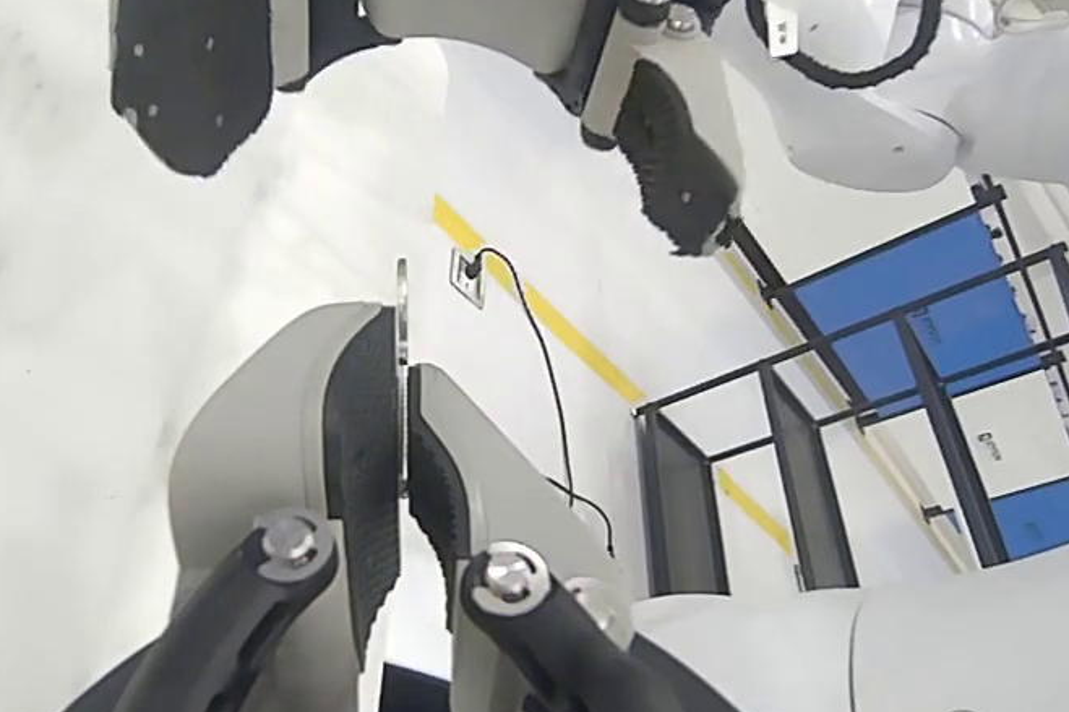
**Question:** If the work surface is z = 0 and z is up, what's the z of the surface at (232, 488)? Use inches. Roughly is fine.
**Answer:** 6 inches

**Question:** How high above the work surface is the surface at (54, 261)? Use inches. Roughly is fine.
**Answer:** 0 inches

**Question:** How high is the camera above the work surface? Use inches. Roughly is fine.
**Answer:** 9 inches

